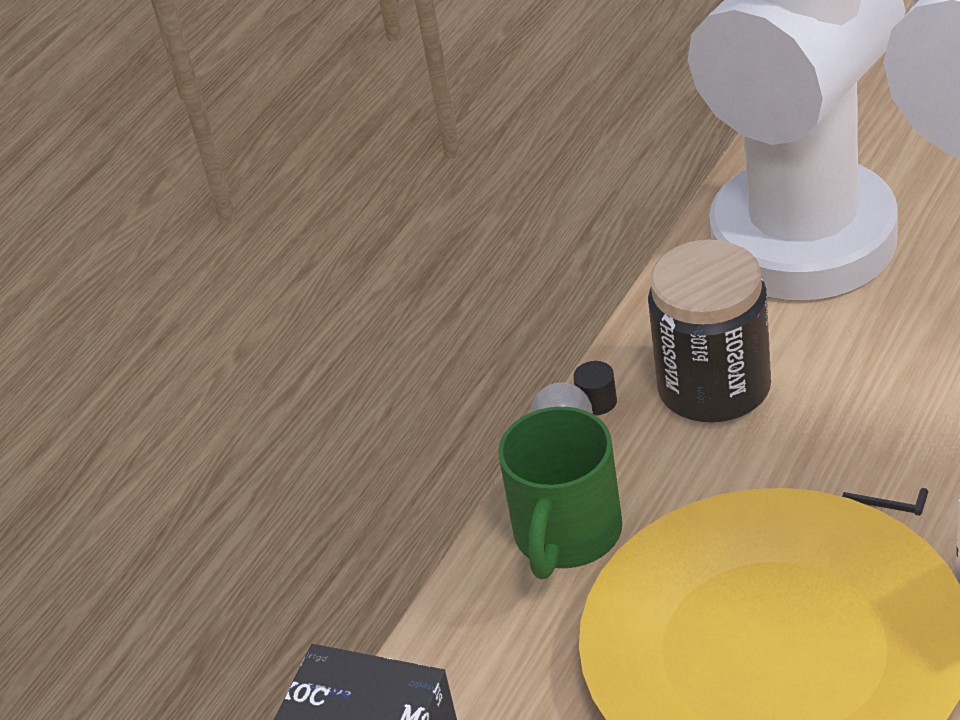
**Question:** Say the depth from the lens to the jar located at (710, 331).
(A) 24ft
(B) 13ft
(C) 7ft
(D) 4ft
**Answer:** D

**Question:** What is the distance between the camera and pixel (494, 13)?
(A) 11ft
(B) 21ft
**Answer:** A

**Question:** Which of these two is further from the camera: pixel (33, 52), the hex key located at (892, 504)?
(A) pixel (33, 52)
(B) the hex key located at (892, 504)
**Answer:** A

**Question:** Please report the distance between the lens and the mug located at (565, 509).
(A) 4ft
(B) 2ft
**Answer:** A

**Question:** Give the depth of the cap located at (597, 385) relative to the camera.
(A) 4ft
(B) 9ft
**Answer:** A

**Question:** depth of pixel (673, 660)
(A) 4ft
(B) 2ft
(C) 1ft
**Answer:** A

